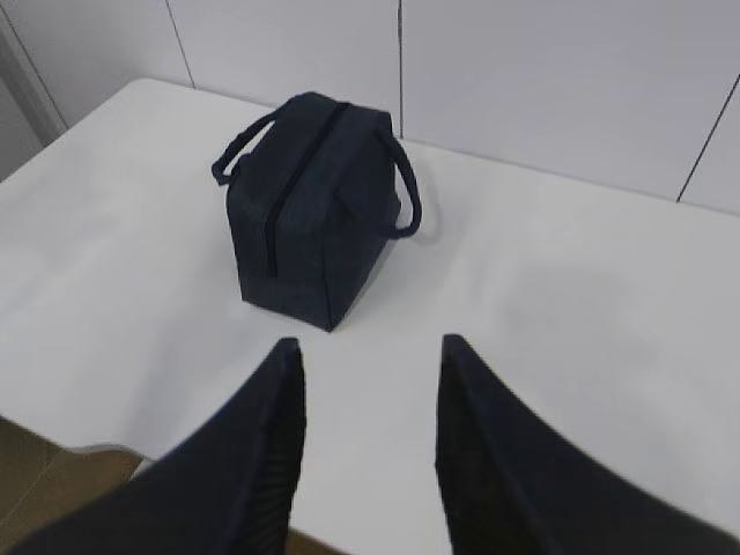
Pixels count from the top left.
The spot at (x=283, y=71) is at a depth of 90.4 centimetres.
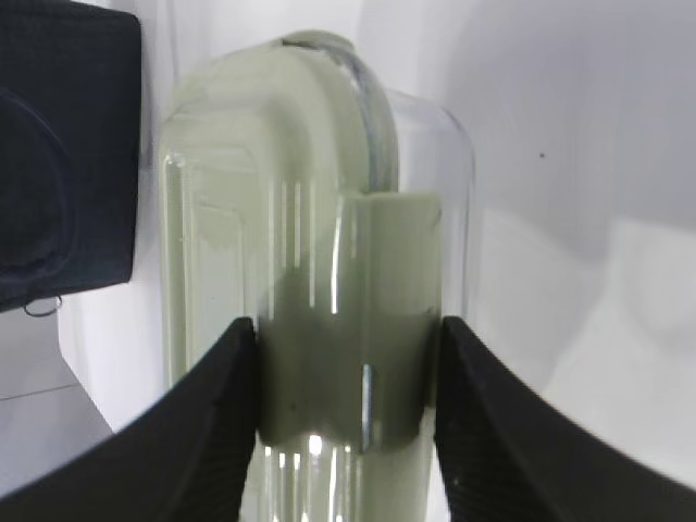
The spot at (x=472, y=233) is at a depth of 18.4 centimetres.
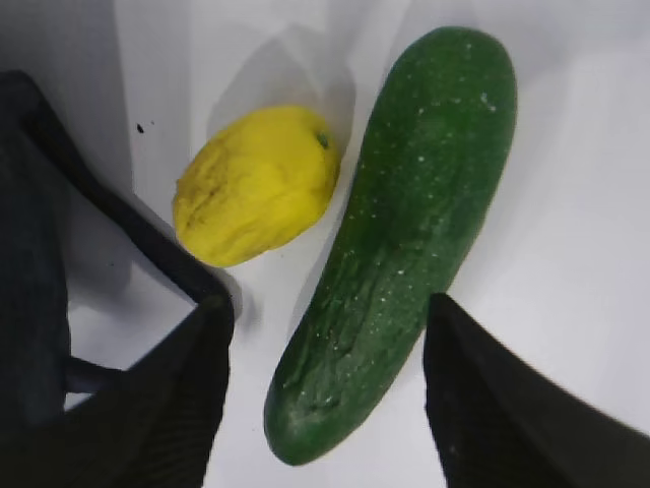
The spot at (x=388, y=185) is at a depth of 17.5 centimetres.
